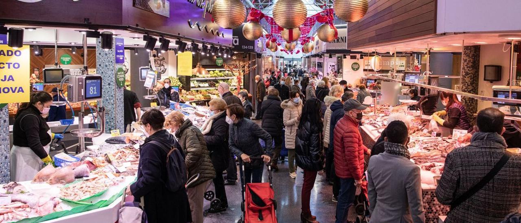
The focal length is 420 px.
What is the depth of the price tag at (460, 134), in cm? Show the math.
Edges: (452, 132), (467, 132)
Actual size ≈ 21.0 cm
Size in pixels = 467 - 452 = 15 px
Distance = focal length · actual size / size in pixels = 420 · 21.0 / 15 = 588.0 cm
